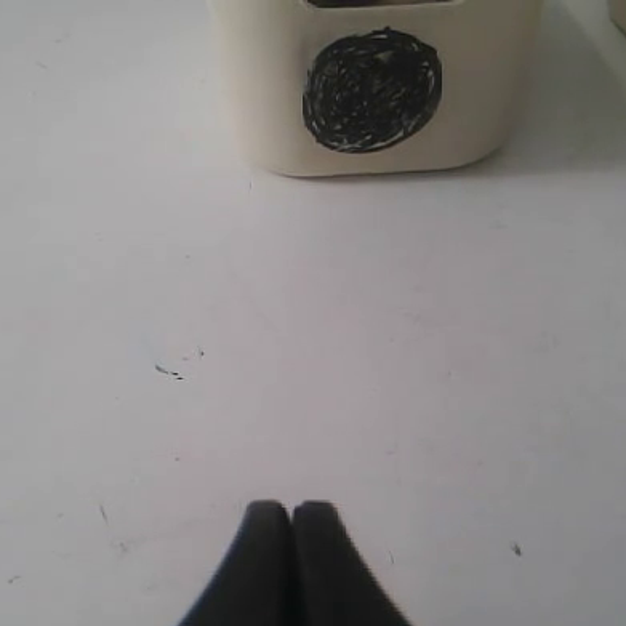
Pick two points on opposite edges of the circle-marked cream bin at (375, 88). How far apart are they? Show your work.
Physical size ≈ 15.1 cm
Edges: (228, 88), (522, 88)
Size in pixels = 522 - 228 = 294 px
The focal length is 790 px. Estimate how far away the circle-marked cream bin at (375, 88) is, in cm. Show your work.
Distance from the camera = focal length × physical size / size in pixels = 790 × 15.1 / 294 = 40.6 cm
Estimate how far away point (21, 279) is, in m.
0.374
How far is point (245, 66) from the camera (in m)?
0.384
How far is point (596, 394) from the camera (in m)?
0.306
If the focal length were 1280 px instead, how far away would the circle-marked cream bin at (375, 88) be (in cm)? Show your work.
Distance from the camera = focal length × physical size / size in pixels = 1280 × 15.1 / 294 = 65.7 cm
